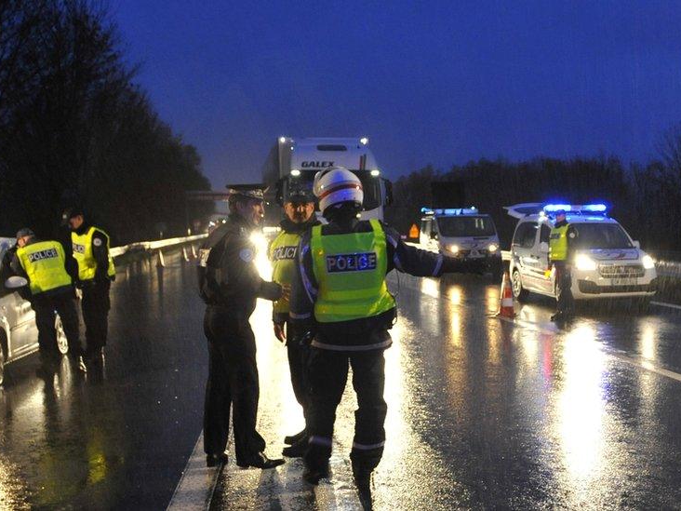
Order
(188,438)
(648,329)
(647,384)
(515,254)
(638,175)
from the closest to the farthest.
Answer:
(188,438) → (647,384) → (648,329) → (515,254) → (638,175)

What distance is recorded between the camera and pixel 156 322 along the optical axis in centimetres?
1600

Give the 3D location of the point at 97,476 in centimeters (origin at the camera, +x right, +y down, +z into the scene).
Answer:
(-158, 143, 627)

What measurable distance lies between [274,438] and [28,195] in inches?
1490

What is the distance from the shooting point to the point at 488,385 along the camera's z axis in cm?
946

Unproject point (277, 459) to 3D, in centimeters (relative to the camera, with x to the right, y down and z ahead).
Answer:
(-42, 138, 652)

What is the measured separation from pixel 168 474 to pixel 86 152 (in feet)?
135

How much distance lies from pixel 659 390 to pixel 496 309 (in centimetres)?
855

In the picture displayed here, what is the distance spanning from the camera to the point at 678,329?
14.3 m

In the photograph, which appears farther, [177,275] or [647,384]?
[177,275]

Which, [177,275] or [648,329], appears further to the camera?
[177,275]

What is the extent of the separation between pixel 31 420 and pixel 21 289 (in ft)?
8.17

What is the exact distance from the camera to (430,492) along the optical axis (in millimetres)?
5754

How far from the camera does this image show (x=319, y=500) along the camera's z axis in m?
5.60

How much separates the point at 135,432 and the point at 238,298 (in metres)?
2.07

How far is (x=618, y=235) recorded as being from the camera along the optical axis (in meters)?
18.5

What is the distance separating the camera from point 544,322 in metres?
15.4

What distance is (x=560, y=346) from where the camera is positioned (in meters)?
12.4

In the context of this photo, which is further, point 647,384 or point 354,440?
point 647,384

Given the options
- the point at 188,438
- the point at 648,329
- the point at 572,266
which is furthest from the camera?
the point at 572,266

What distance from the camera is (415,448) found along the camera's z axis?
22.6 ft

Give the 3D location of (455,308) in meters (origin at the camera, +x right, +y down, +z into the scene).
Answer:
(2.12, 0.98, 17.80)

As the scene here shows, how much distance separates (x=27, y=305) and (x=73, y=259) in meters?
1.14
